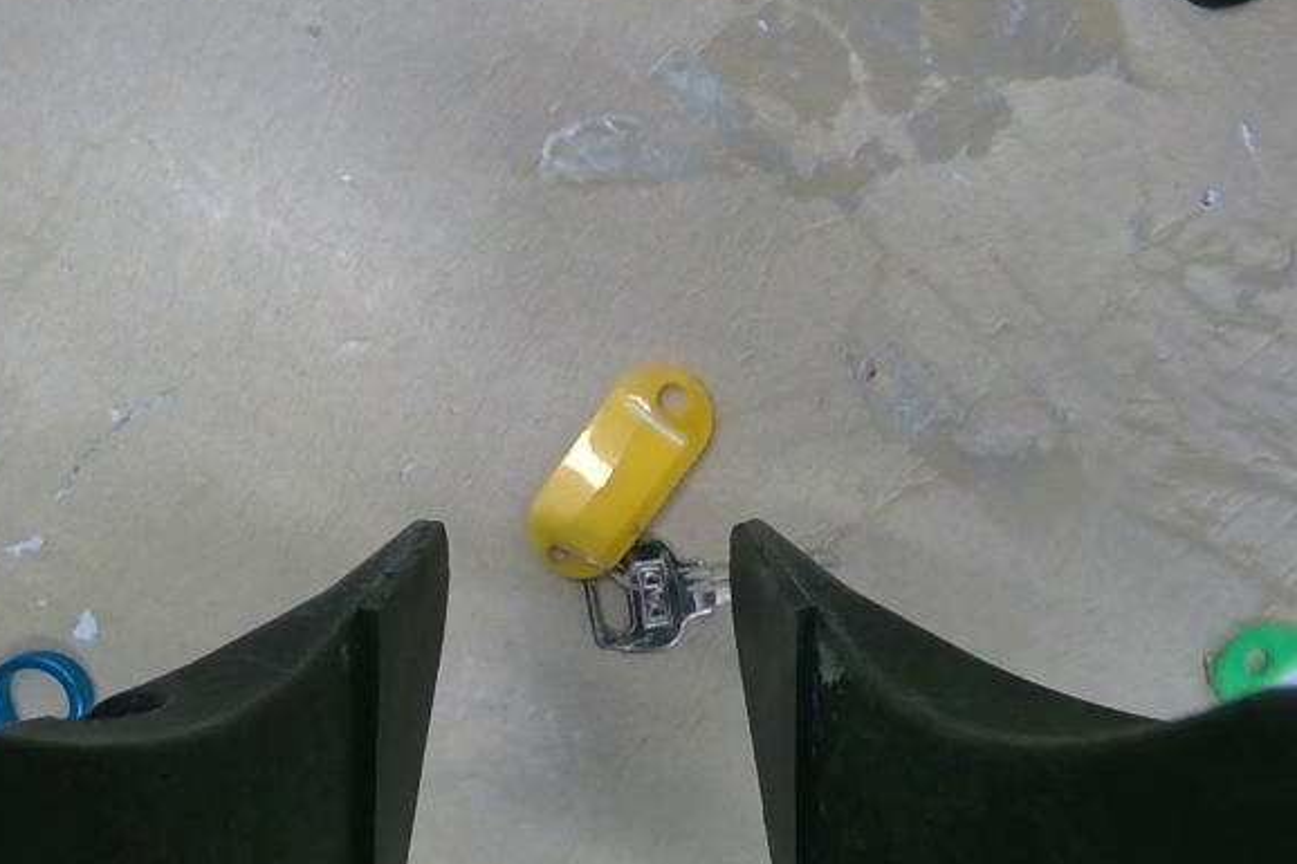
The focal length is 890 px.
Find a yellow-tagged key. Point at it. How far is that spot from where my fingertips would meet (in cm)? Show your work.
Where the fingertips would meet: pixel (587, 538), depth ≈ 15.0 cm
Yellow-tagged key: pixel (651, 427), depth ≈ 18.1 cm
Forward = object depth - fingertip depth = 18.1 - 15.0 = 3.1 cm
Right of the fingertips ≈ 1.3 cm
Down from the fingertips ≈ -1.9 cm
Total distance = sqrt(forward^2 + right^2 + down^2) = sqrt(3.1^2 + 1.3^2 + (-1.9)^2) = 3.9 cm
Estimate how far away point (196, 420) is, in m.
0.187
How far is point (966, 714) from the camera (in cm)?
7.0
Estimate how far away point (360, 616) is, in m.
0.100
